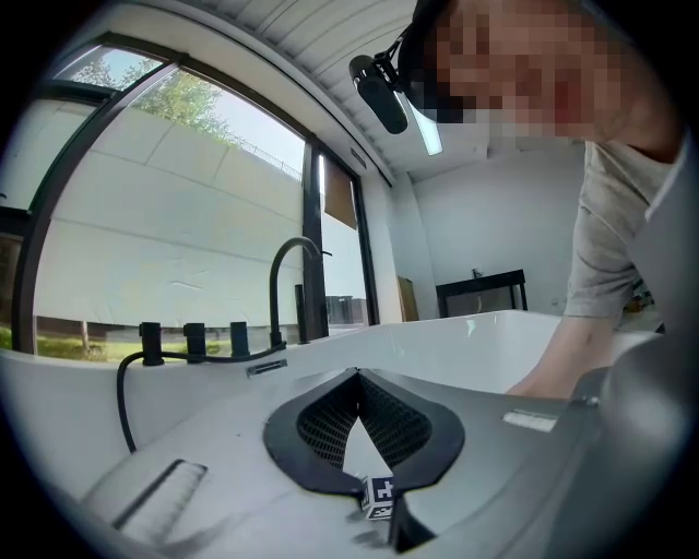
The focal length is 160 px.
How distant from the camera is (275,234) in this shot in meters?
1.02

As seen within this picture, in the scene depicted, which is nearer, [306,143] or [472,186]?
[306,143]

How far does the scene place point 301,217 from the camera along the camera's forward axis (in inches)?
48.83

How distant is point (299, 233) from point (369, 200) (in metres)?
1.25

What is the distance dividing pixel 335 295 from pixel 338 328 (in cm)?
27.1

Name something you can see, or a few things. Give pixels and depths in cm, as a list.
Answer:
- tall black faucet [273, 293]: 43.3 cm

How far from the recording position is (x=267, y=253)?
94.6cm

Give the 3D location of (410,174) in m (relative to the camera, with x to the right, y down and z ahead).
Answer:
(0.952, -1.747, 2.378)

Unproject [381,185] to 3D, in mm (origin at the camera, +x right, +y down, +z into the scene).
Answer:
(397, -1289, 2050)

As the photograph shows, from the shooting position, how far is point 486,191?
1.79 metres

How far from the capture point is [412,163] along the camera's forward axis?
7.080ft

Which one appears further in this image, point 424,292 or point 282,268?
point 424,292

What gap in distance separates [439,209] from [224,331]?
274.3 cm

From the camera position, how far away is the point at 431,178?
226.0 centimetres

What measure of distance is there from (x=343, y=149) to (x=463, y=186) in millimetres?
1788

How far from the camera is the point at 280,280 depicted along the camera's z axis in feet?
3.26

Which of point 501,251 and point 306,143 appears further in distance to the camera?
point 501,251

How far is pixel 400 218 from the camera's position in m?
2.31
